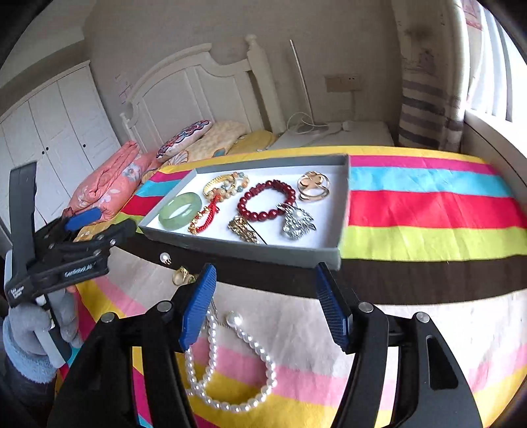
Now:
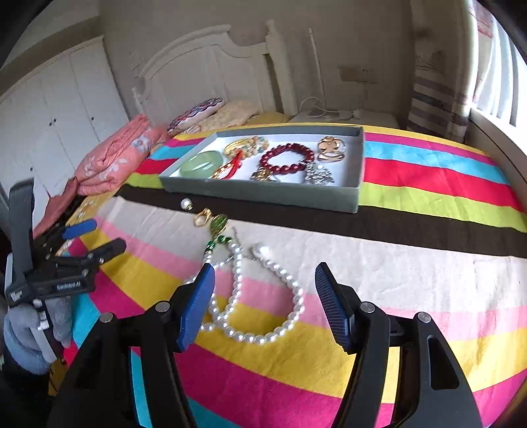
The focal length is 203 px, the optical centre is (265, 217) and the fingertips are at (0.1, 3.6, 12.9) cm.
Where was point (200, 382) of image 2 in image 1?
out of view
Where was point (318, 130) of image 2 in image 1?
[301, 161]
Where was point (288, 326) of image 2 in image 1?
[261, 399]
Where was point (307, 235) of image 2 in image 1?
[284, 301]
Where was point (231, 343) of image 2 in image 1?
[209, 410]
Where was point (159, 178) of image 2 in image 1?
[139, 226]
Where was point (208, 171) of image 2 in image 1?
[186, 218]
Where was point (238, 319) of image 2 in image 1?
[215, 388]
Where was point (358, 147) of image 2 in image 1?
[343, 180]
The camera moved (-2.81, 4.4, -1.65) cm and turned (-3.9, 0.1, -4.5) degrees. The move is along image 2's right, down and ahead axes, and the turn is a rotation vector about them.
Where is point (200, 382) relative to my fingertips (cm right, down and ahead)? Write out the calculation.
Match in image 1: out of view, so can't triangulate
Depth ≈ 10.2 cm
Right of the camera ≈ -4.5 cm
Down from the camera ≈ 11.6 cm
From the fingertips = (right, down, depth) − fingertips = (-4.5, 11.6, 10.2) − (0.1, 3.6, 12.9) = (-4.6, 8.0, -2.7) cm
Between the fingers? no
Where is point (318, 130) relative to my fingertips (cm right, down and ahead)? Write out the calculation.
Match in image 1: (301, 161)
Lens distortion: too large to triangulate
Depth ≈ 30.2 cm
Right of the camera ≈ 8.7 cm
Down from the camera ≈ -14.3 cm
From the fingertips = (right, down, depth) − fingertips = (8.7, -14.3, 30.2) − (0.1, 3.6, 12.9) = (8.6, -17.9, 17.3) cm
Between the fingers? no
